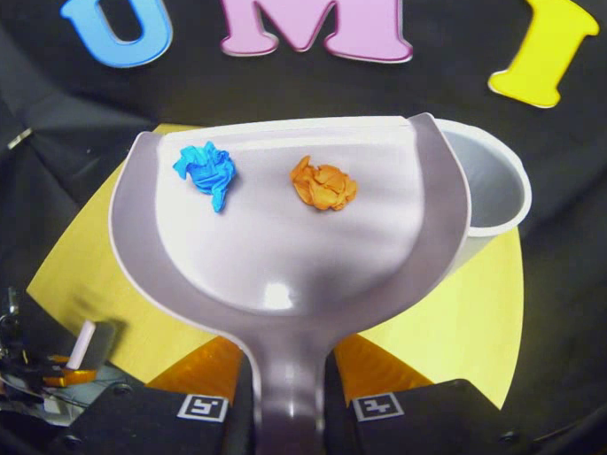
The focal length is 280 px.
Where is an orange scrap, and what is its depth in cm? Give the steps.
Pixel: (323, 183)
Opposite edges: (291, 170), (351, 201)
Span in the image = √((351 − 291)² + (201 − 170)²) = 68 px
Physical span ≈ 4.2 cm
Distance from the camera = focal length × physical span / span in the image = 280 × 4.2 / 68 = 17.3 cm
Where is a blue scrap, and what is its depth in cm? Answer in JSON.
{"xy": [206, 170], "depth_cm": 17.6}
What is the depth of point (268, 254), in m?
0.156
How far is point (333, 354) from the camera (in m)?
0.104
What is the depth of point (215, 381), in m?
0.081
